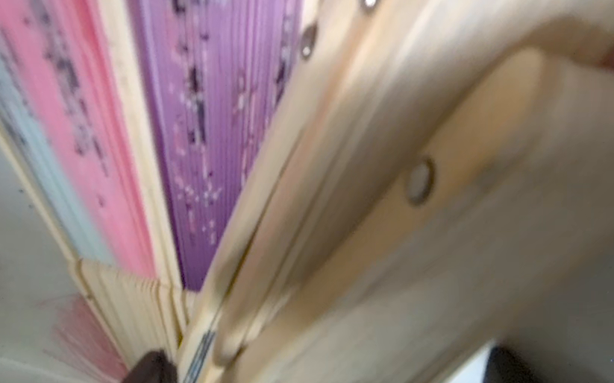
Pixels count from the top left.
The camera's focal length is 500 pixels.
Measure how far the spot at column 189, row 11 and the spot at column 71, row 208 are from each other. (Unit: mm)
Answer: 63 millimetres
Is the spot at column 71, row 208 more in the foreground than the spot at column 189, row 11?
Answer: No
Report the depth value at the spot at column 63, row 127. (Unit: mm)
Answer: 94 millimetres
Quick one: the spot at column 482, row 369 or the spot at column 160, row 36, which is farther out from the camera?
Answer: The spot at column 482, row 369
How far off is the spot at column 265, row 75 from whoever took this picture? (Unit: mm)
Answer: 72 millimetres
i need the depth for the spot at column 152, row 378
(Unit: mm)
Answer: 94 millimetres
I'm wondering how far the spot at column 152, row 378 is from the spot at column 482, row 369. (Unit: mm)
Answer: 64 millimetres
